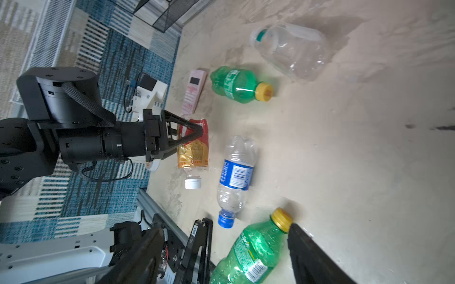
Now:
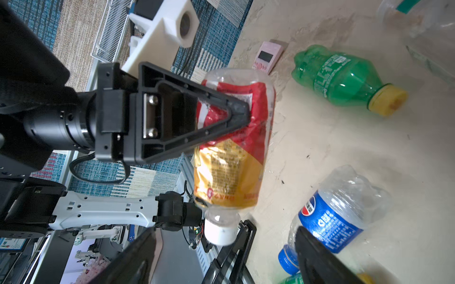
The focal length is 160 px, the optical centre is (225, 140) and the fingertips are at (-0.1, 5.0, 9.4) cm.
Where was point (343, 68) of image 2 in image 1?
[237, 76]
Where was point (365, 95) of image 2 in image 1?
[252, 91]
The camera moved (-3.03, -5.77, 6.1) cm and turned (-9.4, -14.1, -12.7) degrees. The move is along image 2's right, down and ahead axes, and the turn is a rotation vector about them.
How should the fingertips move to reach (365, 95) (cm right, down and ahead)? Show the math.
Same point in image 1: (252, 91)
Lens distortion: small
Without the rotation = (252, 91) rotated by (9.4, 14.1, 12.7) degrees = (314, 68)
Shift in x = 314 - 365 = -51 px
Pixels from centre = 314 - 225 = 89 px
Depth = (focal length * move right - pixels from centre * move ahead) / shift = (160 * (-3.03) - 89 * 6.1) / (-51) = (-484.8 - 542.9) / (-51) = -1027.7 / (-51) = 20.2 cm
Right of the camera ~ 17.8 cm
Down from the camera ~ -5.4 cm
Offset = (right, down, depth) - fingertips = (17.8, -5.4, 20.2) - (-0.1, 5.0, 9.4) = (17.9, -10.4, 10.8) cm
If I closed now, would that point be between the fingertips? no
